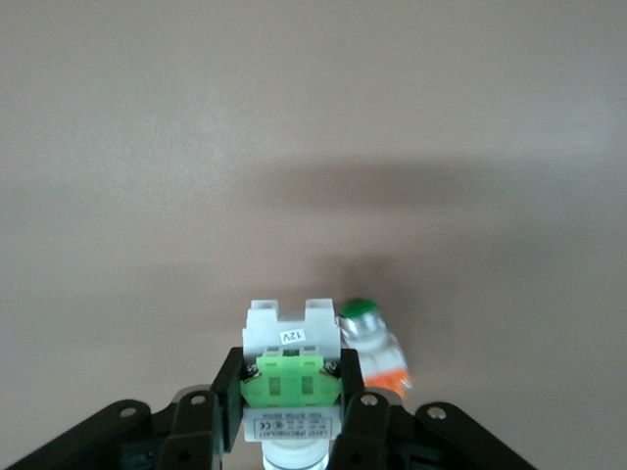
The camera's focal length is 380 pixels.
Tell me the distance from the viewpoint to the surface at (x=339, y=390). 14.3 cm
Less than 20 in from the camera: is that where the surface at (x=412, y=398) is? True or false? True
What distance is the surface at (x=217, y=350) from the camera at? 27.0 cm
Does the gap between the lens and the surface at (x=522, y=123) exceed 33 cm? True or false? False
